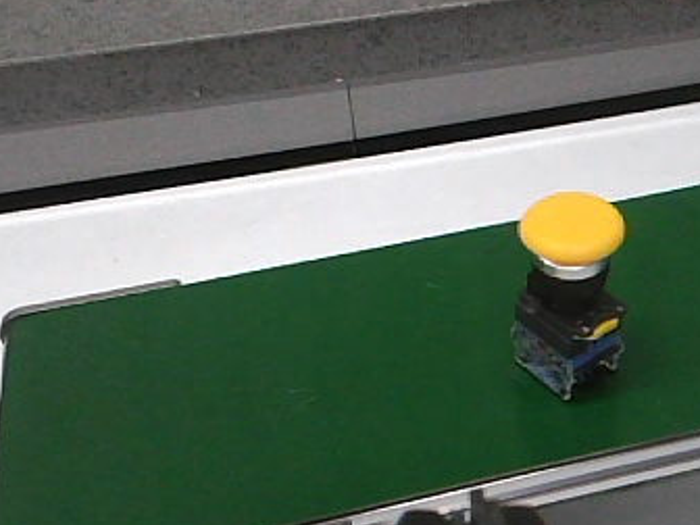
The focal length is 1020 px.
**Question:** Is the 0.91 inches opening of the gripper wide enough for the yellow button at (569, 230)? True or false?
**Answer:** false

**Question:** Centring the yellow button horizontally in the frame: does it need to travel right or left?
**Answer:** left

